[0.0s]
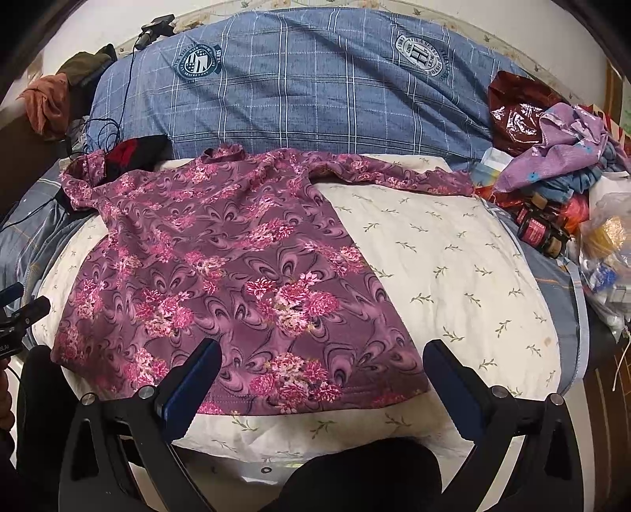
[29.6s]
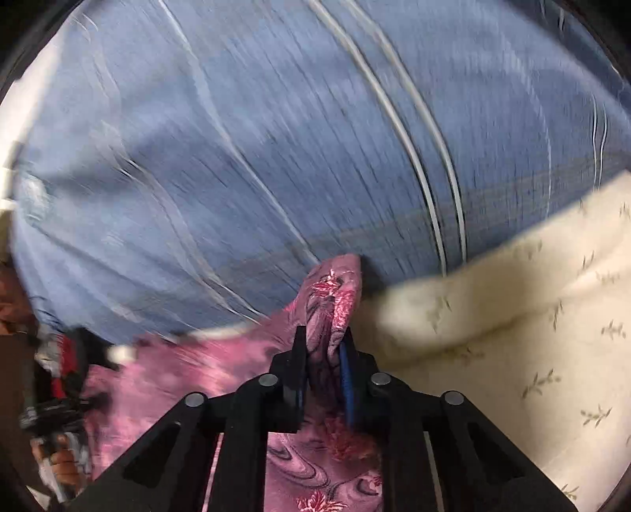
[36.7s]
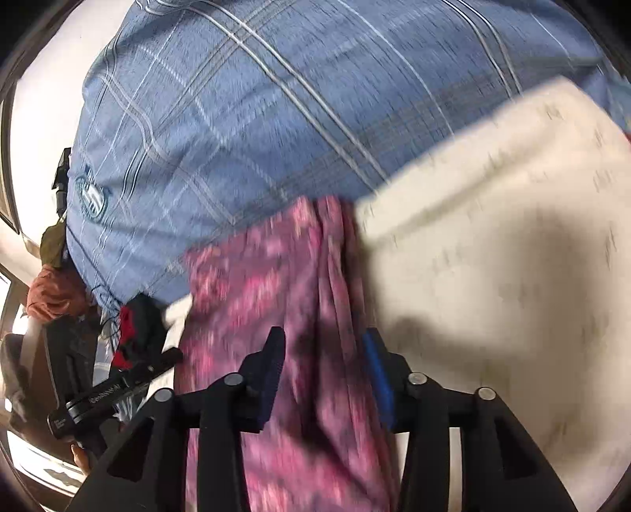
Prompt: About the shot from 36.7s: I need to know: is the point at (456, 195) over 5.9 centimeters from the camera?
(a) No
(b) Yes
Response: (b) Yes

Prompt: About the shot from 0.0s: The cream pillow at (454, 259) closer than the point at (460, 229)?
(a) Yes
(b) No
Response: (a) Yes

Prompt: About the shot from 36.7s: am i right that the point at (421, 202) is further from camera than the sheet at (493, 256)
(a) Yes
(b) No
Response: (a) Yes

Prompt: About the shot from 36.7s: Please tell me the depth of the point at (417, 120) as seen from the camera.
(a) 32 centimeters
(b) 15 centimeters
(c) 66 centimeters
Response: (b) 15 centimeters

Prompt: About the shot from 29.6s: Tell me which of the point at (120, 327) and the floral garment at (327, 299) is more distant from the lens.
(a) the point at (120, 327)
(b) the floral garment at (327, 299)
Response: (a) the point at (120, 327)

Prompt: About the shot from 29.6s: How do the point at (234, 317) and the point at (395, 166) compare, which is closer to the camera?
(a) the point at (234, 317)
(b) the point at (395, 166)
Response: (b) the point at (395, 166)

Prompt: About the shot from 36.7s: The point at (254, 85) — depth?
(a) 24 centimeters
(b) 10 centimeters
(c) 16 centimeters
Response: (c) 16 centimeters

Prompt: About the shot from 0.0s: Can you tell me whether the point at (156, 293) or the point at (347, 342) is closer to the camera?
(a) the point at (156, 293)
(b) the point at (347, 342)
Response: (b) the point at (347, 342)

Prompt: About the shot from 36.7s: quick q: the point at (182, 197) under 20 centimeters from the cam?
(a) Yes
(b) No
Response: (b) No

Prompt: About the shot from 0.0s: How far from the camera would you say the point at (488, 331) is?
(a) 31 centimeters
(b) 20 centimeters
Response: (b) 20 centimeters

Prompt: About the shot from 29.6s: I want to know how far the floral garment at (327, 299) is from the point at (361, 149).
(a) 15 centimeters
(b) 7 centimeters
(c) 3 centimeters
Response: (b) 7 centimeters

